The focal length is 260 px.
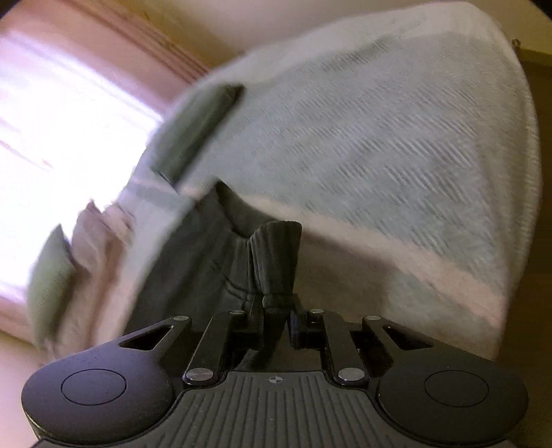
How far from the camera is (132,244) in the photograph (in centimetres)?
69.7

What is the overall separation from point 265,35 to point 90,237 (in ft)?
5.227

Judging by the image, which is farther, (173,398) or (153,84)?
(153,84)

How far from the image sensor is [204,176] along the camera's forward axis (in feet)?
1.700

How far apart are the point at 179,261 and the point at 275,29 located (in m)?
1.638

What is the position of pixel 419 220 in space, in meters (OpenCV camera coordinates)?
(0.123, -0.019, 0.198)

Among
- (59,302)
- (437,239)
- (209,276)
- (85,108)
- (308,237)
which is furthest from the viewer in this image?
(85,108)

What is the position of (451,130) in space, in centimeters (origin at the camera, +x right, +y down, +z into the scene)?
(16.7, -10.5, 18.7)

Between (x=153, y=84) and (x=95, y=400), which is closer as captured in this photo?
(x=95, y=400)

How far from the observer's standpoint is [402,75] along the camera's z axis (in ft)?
0.802

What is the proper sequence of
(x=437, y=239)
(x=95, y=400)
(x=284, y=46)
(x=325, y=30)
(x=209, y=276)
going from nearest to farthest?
1. (x=95, y=400)
2. (x=437, y=239)
3. (x=209, y=276)
4. (x=325, y=30)
5. (x=284, y=46)

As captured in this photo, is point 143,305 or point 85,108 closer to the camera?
point 143,305

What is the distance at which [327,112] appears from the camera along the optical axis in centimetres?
32.0

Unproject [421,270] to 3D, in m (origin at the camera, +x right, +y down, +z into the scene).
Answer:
(0.120, 0.023, 0.189)

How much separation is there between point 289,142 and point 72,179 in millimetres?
1771

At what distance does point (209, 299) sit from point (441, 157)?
31.1 cm

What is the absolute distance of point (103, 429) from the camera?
3.3cm

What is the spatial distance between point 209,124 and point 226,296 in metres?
0.451

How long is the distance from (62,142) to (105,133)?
1.134 ft

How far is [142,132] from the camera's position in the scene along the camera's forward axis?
168.3 cm

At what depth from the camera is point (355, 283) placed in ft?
0.723

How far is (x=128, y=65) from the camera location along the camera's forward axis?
4.124ft

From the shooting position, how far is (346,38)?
0.358 metres
